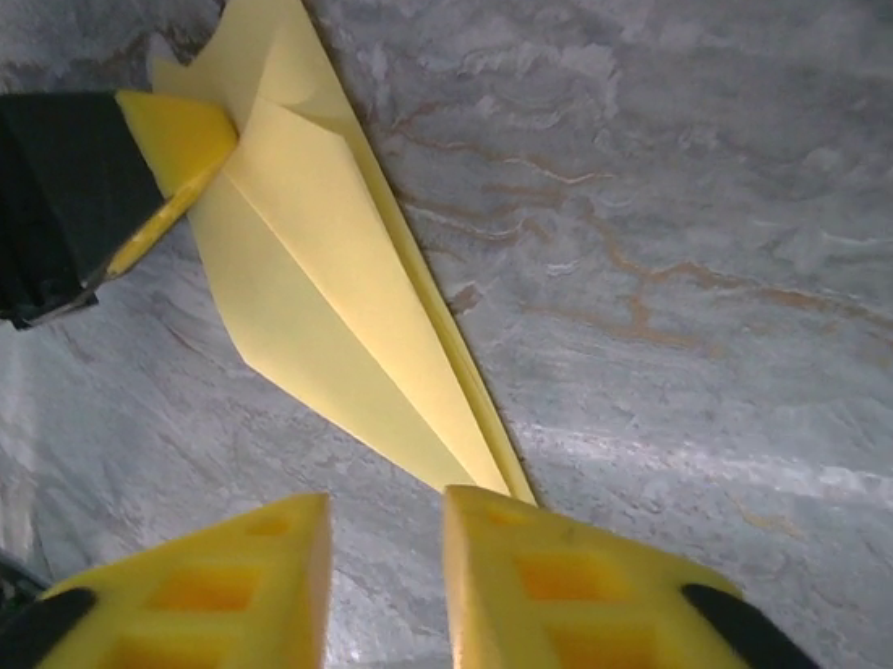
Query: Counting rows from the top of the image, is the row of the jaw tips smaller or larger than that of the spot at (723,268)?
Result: larger
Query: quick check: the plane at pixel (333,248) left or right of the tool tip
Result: left
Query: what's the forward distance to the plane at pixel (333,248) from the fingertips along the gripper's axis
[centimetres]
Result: 11.7 cm
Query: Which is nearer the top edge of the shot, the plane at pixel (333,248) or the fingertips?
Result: the plane at pixel (333,248)
